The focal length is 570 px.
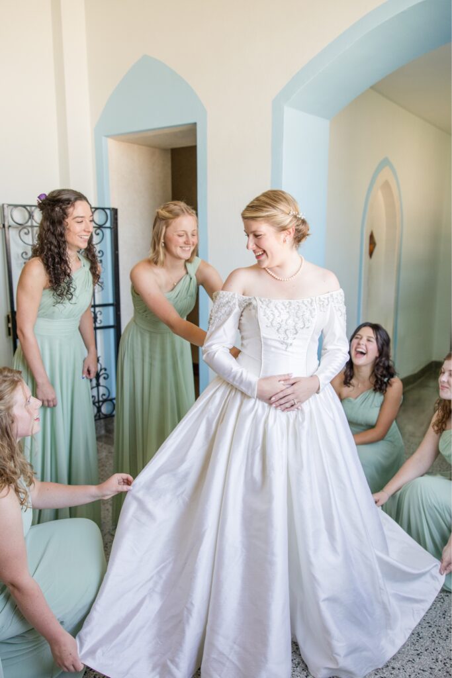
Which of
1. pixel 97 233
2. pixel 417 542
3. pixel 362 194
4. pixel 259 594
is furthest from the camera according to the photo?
pixel 362 194

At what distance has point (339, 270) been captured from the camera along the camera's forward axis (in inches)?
199

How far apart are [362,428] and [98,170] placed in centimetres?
294

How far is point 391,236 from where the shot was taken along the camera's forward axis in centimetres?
665

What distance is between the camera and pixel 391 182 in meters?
6.22

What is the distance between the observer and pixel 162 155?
199 inches

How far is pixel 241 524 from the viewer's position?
1922mm

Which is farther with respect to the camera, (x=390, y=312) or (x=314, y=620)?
(x=390, y=312)

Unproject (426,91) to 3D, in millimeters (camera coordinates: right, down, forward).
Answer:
(1931, -2387, 5488)

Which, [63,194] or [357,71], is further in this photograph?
[357,71]

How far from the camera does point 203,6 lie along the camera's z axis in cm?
363

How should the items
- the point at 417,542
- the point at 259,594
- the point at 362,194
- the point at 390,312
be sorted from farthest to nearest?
the point at 390,312 > the point at 362,194 > the point at 417,542 > the point at 259,594

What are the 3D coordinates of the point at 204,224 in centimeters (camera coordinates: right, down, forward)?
(-15, -77, 385)

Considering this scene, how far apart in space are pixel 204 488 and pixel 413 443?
301 centimetres

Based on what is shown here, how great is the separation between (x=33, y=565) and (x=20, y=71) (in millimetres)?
3691

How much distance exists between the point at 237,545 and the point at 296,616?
381mm

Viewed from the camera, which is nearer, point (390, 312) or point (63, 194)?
point (63, 194)

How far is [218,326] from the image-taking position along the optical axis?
2.05m

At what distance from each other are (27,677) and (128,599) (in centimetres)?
39

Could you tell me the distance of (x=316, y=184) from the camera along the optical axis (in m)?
3.68

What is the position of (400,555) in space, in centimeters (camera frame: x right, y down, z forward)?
(71, 89, 234)

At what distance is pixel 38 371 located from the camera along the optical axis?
2.62 m

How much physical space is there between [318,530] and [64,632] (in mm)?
866
